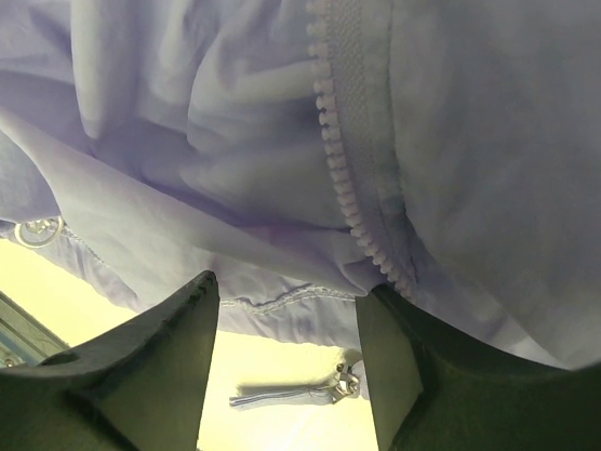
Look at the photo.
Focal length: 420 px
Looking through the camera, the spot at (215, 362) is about 21 centimetres away.
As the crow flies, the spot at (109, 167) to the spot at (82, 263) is 8 centimetres.
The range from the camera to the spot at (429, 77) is 10 centimetres.
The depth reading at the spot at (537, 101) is 10 centimetres.
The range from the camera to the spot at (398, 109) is 10 centimetres.
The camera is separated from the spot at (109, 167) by 15 centimetres.
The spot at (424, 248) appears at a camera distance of 13 centimetres.
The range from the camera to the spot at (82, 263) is 21 centimetres.
